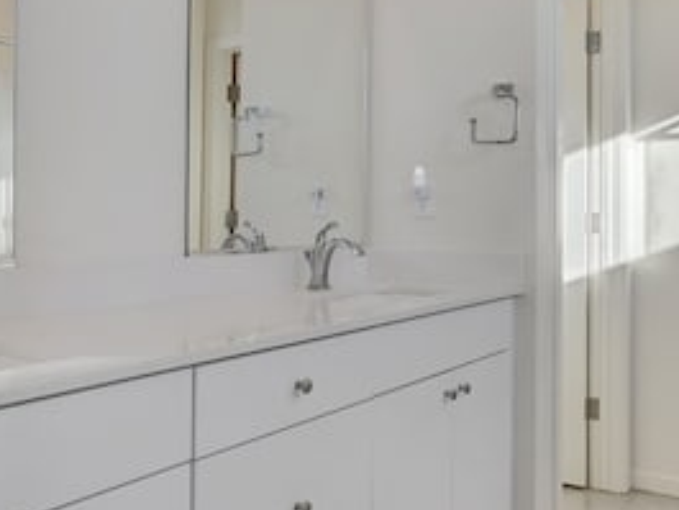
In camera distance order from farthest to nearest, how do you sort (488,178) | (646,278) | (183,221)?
(646,278)
(488,178)
(183,221)

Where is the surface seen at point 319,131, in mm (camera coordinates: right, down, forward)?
(-64, -402, 2511)

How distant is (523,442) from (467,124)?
1.01 m

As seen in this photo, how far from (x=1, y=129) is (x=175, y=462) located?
2.72 ft

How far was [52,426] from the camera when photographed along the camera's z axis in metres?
1.08

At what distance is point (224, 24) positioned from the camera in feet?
7.11

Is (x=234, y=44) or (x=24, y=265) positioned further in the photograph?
(x=234, y=44)

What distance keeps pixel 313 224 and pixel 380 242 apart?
0.28 meters

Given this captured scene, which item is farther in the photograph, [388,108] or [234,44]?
[388,108]

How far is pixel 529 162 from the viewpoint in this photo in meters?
2.36

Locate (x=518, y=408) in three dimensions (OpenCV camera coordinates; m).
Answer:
(0.56, 0.48, 2.43)

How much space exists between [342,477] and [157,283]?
700mm

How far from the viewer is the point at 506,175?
2406 mm

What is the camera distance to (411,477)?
1881 mm

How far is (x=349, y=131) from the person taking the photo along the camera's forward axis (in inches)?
103

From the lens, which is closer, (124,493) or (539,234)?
(124,493)

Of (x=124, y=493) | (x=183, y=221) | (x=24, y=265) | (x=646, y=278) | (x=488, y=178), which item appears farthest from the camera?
(x=646, y=278)

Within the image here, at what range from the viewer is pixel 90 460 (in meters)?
1.13

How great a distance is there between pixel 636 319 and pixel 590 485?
0.71 metres

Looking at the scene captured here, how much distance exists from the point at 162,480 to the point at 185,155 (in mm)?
1020

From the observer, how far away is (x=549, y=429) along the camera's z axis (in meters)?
2.49

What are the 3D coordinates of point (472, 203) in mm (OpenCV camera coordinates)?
(431, -167, 2480)

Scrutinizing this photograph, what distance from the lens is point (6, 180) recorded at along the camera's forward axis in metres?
1.64
